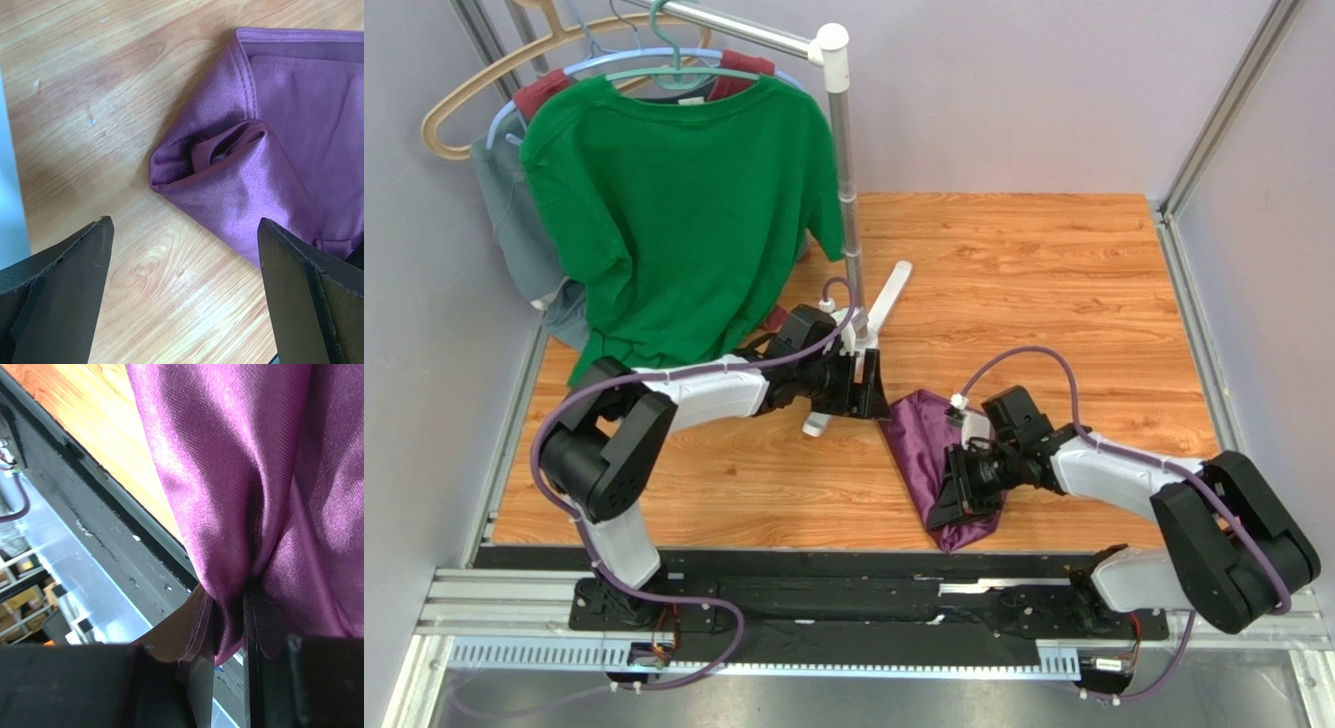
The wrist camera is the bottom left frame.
The black rail at (100, 539): how far in front of the fingers, along the direction the hand points? Report lengths in centimeters. Answer: Approx. 11.9 centimeters.
